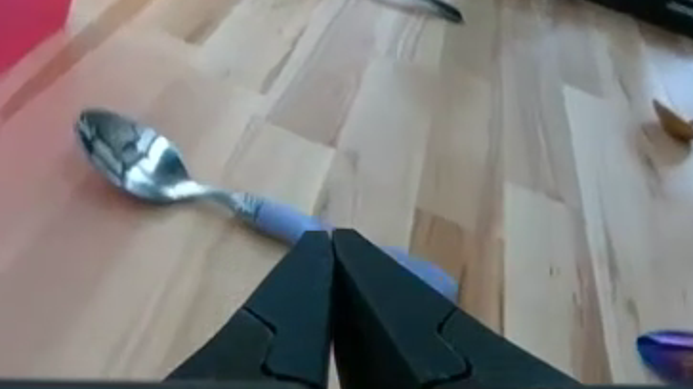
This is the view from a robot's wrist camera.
Input: Tell me the distance from the viewpoint to pixel (x=602, y=285).
A: 0.620 meters
B: 0.298 meters
Output: B
Input: Verify: pixel (x=304, y=39) has smaller depth from the camera than pixel (x=235, y=321).
A: No
B: Yes
Output: A
Input: What is the distance between the camera and pixel (x=279, y=37)?
A: 0.370 meters
B: 0.193 meters
C: 0.709 meters
D: 1.360 meters
Output: A
Input: What's the spatial distance between pixel (x=602, y=285) and pixel (x=279, y=37)?
A: 0.353 meters
B: 0.220 meters
Output: B
Input: Say which is nearer to the lens: pixel (x=342, y=6) or pixel (x=407, y=145).
A: pixel (x=342, y=6)
B: pixel (x=407, y=145)
Output: B
Input: distance from camera to pixel (x=609, y=290)?
A: 2.285 meters
B: 0.585 meters
C: 1.157 meters
D: 0.296 meters
Output: D
Input: What is the distance between pixel (x=304, y=39) and pixel (x=342, y=6), measured point to point?
A: 0.067 meters
B: 0.140 meters
Output: A
